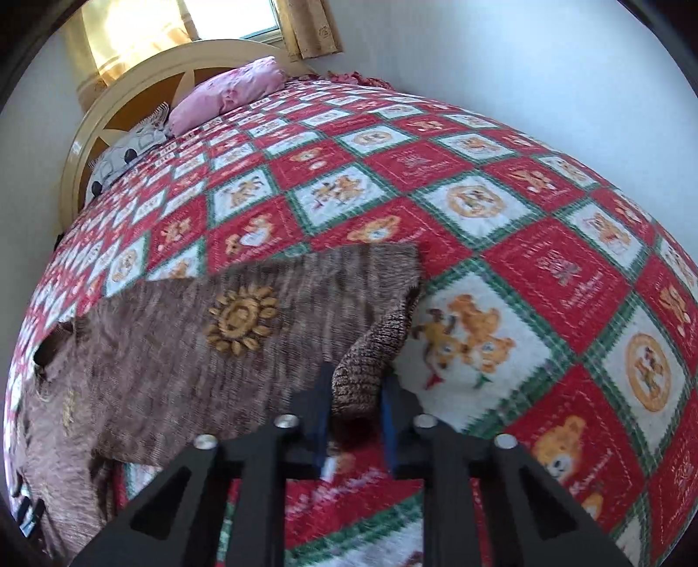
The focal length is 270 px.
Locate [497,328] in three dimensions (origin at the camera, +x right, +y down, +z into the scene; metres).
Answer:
(0.080, 0.015, 0.132)

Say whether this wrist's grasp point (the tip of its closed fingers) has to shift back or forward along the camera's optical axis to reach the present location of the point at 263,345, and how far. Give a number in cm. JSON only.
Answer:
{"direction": "forward", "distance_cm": 2.6}

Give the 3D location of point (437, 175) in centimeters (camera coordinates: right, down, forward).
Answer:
(8.8, -12.8, 24.2)

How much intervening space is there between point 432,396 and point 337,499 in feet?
0.213

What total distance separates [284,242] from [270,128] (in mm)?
414

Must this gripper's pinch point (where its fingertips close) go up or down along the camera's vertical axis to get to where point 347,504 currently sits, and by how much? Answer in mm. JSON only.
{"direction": "down", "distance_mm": 52}

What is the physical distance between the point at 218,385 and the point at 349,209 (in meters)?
0.180

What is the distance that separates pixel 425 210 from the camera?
0.211m

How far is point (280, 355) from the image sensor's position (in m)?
0.149

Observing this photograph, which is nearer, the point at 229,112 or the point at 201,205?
the point at 201,205

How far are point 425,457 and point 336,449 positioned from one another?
5.8 centimetres

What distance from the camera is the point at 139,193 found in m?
0.466

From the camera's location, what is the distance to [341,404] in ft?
0.328

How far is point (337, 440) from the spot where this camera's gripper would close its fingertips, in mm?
33

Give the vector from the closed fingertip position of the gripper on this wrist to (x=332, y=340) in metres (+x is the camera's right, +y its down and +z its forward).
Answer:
(-0.011, -0.014, 0.020)

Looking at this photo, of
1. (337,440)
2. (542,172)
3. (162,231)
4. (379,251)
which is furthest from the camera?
(162,231)

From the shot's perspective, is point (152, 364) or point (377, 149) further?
point (377, 149)

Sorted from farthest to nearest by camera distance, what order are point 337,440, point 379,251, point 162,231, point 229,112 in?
point 229,112 > point 162,231 > point 379,251 > point 337,440

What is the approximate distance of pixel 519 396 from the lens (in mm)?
105

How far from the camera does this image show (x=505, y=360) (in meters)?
0.119

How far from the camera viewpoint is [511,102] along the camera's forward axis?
31.32 inches

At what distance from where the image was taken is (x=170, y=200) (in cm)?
36.3

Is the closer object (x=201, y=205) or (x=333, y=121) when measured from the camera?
(x=201, y=205)

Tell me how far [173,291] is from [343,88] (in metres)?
0.776

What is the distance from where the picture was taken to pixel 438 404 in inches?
4.49

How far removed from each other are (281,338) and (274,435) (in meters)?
0.089

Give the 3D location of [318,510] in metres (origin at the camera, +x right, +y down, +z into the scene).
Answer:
(-0.014, 0.093, 0.092)
